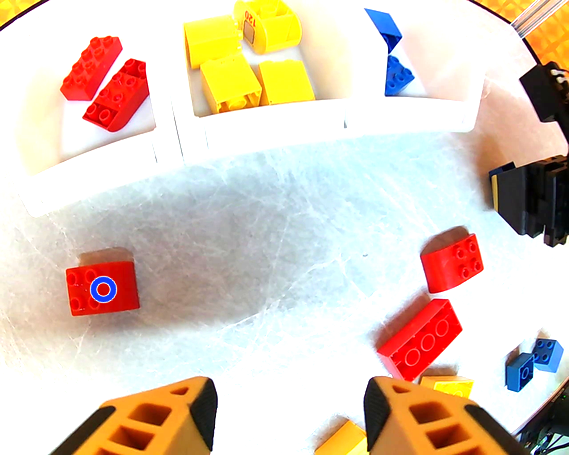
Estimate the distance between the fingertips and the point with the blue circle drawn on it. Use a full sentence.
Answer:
The gap between the jaw tips and the point with the blue circle drawn on it is about 127 millimetres.
